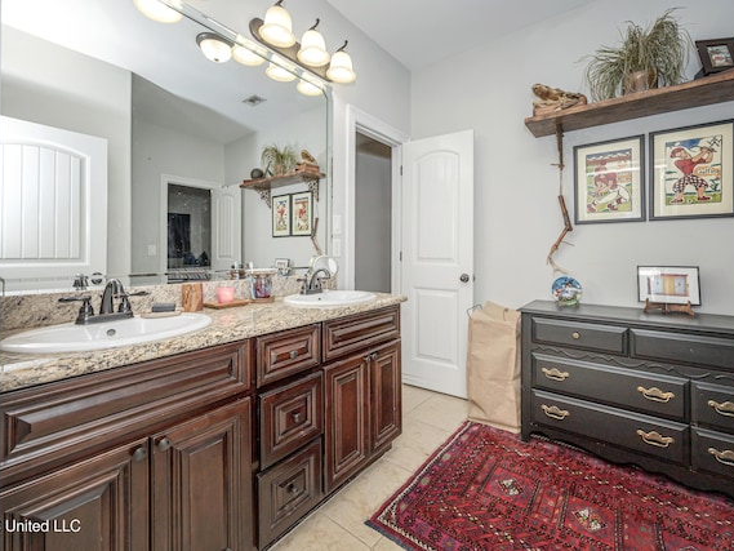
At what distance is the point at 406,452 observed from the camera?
2017 millimetres

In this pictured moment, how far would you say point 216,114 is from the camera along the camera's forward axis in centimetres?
174

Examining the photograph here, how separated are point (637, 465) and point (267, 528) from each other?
71.1 inches

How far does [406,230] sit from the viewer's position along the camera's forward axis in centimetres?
301

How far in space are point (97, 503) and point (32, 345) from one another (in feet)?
1.41

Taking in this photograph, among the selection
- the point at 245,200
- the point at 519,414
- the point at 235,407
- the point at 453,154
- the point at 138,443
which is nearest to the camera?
the point at 138,443

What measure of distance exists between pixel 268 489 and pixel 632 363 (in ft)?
5.97

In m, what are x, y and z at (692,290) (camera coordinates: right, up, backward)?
(1.85, -0.09, -1.91)

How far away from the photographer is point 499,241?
104 inches

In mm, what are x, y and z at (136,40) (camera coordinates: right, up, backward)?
(-930, 950, -1451)

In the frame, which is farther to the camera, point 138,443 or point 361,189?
point 361,189

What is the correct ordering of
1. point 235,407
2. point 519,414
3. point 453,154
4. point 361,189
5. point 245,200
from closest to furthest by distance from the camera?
point 235,407 → point 245,200 → point 519,414 → point 453,154 → point 361,189

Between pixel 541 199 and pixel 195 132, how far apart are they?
2.20 meters

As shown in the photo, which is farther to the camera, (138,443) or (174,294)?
(174,294)

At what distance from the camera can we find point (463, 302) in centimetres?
271

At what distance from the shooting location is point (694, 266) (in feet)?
6.37

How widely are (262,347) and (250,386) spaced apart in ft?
0.45

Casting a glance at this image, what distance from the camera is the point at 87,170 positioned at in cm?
134

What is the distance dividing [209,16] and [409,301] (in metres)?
2.25

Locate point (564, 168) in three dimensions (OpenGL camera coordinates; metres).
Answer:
(1.36, 0.74, -2.35)

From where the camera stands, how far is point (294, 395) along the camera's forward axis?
1.39 m

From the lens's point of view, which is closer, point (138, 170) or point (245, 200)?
point (138, 170)

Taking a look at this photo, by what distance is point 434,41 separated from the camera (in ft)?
8.68
